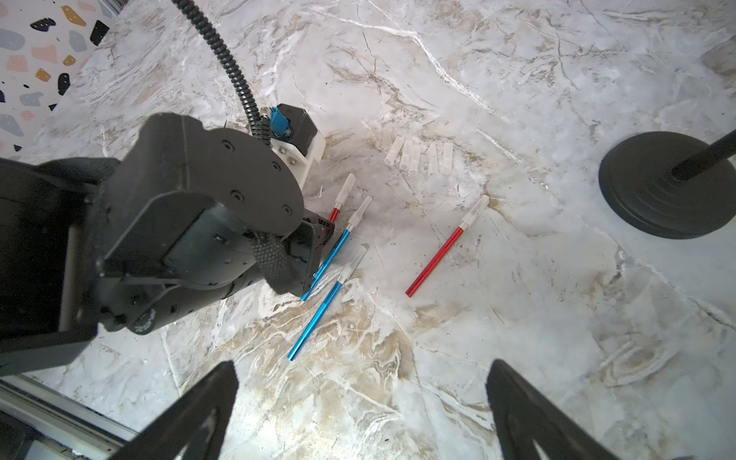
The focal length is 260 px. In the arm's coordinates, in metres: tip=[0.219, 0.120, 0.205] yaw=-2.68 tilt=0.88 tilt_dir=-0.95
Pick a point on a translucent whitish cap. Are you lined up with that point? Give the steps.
Translucent whitish cap: pixel (346, 189)
Going straight down, the gripper lands at: (398, 356)
Error right in the picture ≈ -0.060 m
Error up in the picture ≈ 0.187 m
Picture right, in the arm's axes = (cos(yaw), sin(yaw)) = (cos(-2.68), sin(-2.68)) = (-0.895, -0.445)
Picture up, in the arm's axes = (-sin(yaw), cos(yaw)) = (0.445, -0.895)
Move = error right · picture right + error up · picture up = -0.060 · (-0.895, -0.445) + 0.187 · (0.445, -0.895) = (0.137, -0.141) m
Goal = tip + move = (0.219, 0.120) + (0.137, -0.141) = (0.356, -0.021) m
Distance to move = √(0.137² + (-0.141)²) = 0.197 m
Lined up (within 0.02 m)? 0.197 ≥ 0.02, so no
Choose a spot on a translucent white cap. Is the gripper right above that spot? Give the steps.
Translucent white cap: pixel (481, 205)
Going straight down, the gripper lands at: (398, 356)
Error right in the picture ≈ 0.102 m
Error up in the picture ≈ 0.149 m
Picture right, in the arm's axes = (cos(yaw), sin(yaw)) = (cos(-2.68), sin(-2.68)) = (-0.895, -0.445)
Picture up, in the arm's axes = (-sin(yaw), cos(yaw)) = (0.445, -0.895)
Move = error right · picture right + error up · picture up = 0.102 · (-0.895, -0.445) + 0.149 · (0.445, -0.895) = (-0.025, -0.179) m
Goal = tip + move = (0.219, 0.120) + (-0.025, -0.179) = (0.194, -0.059) m
Distance to move = √((-0.025)² + (-0.179)²) = 0.181 m
Lined up (within 0.02 m)? 0.181 ≥ 0.02, so no
